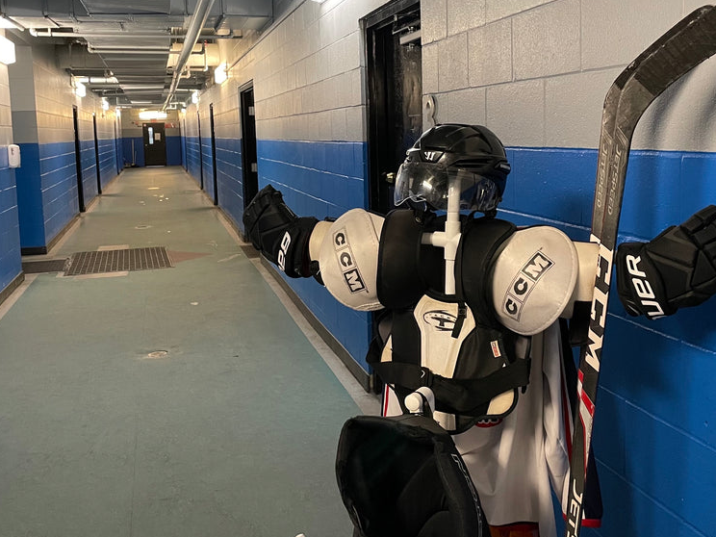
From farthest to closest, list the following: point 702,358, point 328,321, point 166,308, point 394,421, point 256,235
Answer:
point 166,308 → point 328,321 → point 256,235 → point 702,358 → point 394,421

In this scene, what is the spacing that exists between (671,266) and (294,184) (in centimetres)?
495

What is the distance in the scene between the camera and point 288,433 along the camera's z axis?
3630 millimetres

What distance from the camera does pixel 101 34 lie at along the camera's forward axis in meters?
7.01

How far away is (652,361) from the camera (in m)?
1.78

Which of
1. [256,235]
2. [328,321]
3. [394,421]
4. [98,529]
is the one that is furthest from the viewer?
[328,321]

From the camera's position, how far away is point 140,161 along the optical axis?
32.8 metres

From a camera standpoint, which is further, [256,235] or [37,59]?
[37,59]

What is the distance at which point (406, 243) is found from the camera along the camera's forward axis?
1768 mm

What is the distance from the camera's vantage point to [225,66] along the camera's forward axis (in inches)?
425

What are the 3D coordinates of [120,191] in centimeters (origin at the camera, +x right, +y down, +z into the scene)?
(-556, -181, 1861)

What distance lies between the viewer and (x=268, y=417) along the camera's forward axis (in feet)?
12.6

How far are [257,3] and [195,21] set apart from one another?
59 cm

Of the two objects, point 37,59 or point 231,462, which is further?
point 37,59

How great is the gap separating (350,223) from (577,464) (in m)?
0.74

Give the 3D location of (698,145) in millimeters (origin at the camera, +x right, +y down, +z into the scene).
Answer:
(682, -246, 1573)

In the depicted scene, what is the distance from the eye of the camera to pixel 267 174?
7.68 m

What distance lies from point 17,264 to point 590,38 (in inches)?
268

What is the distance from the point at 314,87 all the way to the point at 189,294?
239cm

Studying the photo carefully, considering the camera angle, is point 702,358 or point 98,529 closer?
point 702,358

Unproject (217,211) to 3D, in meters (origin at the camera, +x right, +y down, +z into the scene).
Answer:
(-2.43, -0.98, 13.64)

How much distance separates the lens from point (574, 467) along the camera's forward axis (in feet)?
5.35

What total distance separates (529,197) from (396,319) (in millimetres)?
707
